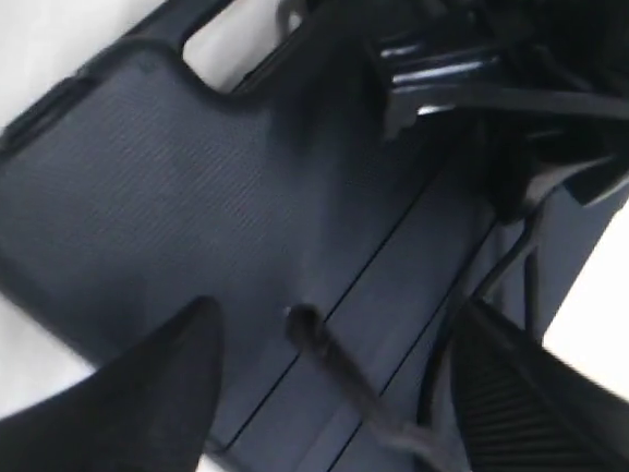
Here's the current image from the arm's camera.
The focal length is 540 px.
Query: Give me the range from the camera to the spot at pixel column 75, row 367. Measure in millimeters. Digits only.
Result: 201
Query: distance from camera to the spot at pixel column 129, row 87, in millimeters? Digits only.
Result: 155
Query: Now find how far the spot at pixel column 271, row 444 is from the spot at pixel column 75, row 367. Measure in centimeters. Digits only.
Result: 7.8
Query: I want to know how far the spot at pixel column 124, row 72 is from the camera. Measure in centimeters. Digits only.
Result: 15.4
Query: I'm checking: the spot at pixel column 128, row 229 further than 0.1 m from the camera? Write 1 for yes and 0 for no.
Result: 1
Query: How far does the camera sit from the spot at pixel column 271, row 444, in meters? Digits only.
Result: 0.181
